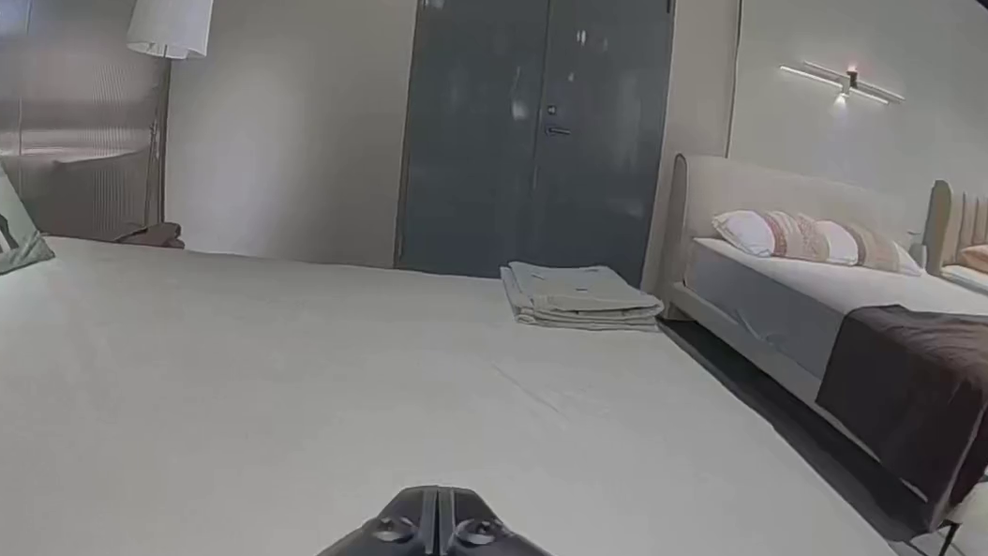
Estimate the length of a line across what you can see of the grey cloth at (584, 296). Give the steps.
Real size ≈ 31.9 cm
Edge pixels: (505, 292), (658, 301)
Size in pixels = √((658 - 505)² + (301 - 292)²) = 153 px
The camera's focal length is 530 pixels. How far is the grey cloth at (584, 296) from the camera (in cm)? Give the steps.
Depth = focal length × real size / size in pixels = 530 × 31.9 / 153 = 110.5 cm
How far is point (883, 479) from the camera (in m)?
1.180
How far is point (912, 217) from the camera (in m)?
2.966
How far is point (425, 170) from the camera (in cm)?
281.9
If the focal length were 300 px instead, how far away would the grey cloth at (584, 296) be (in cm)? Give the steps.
Depth = focal length × real size / size in pixels = 300 × 31.9 / 153 = 62.5 cm
